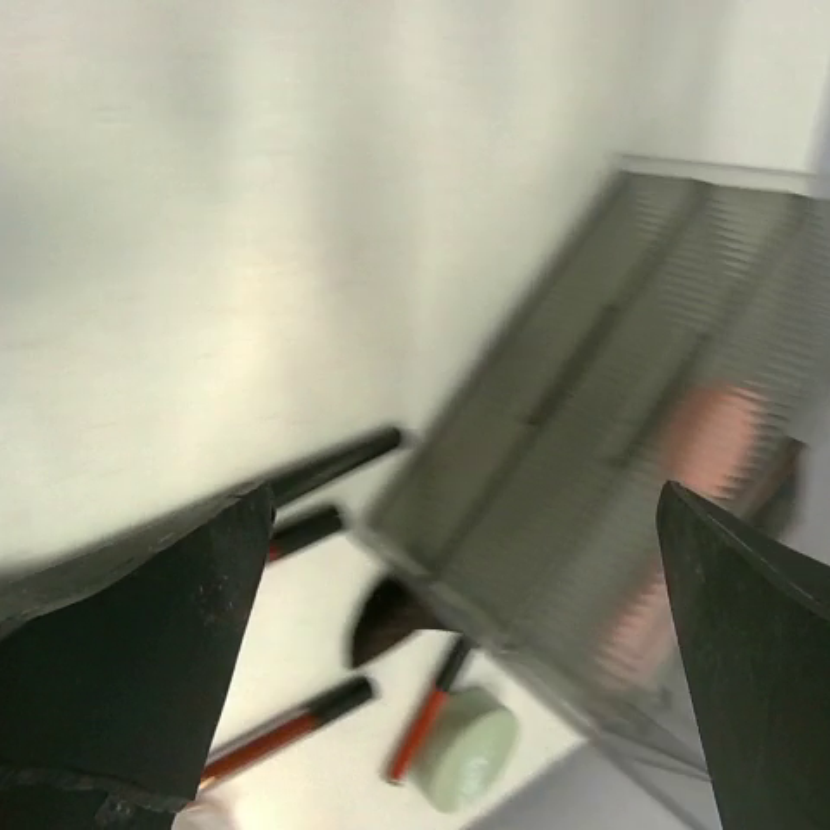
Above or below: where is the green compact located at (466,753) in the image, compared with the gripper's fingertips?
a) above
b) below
b
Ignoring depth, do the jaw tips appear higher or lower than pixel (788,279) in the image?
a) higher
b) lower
b
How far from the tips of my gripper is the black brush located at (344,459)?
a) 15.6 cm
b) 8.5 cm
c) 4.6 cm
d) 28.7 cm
a
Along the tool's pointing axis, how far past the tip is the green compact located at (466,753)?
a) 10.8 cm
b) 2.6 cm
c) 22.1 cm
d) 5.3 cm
b
